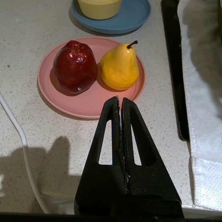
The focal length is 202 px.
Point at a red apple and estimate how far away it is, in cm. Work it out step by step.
Location: (75, 66)
Endpoints: (63, 46), (88, 88)
Apparent span = √((88 - 63)² + (88 - 46)²) = 49 px
True span ≈ 7.9 cm
Depth = focal length × true span / apparent span = 202 × 7.9 / 49 = 32.6 cm
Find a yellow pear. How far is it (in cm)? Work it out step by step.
Location: (119, 66)
Endpoints: (114, 48), (123, 90)
Apparent span = √((123 - 114)² + (90 - 48)²) = 43 px
True span ≈ 7.6 cm
Depth = focal length × true span / apparent span = 202 × 7.6 / 43 = 35.7 cm
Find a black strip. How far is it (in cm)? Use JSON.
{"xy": [173, 61], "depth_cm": 43.7}
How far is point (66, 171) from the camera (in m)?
0.302
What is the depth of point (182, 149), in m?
0.329
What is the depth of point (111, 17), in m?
0.496
